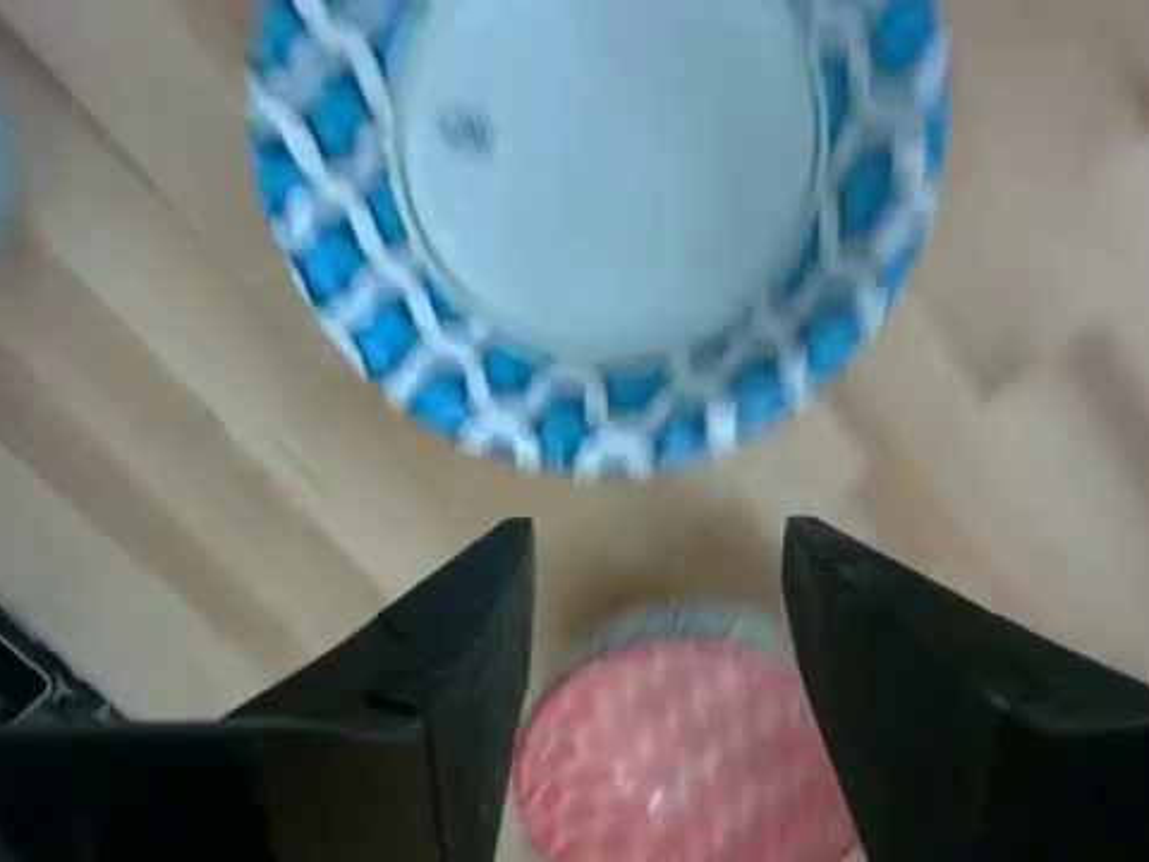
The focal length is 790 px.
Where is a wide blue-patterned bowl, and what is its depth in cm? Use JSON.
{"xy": [599, 190], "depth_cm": 24.4}
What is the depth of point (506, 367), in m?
0.245
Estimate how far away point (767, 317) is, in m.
0.235
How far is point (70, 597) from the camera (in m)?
0.319
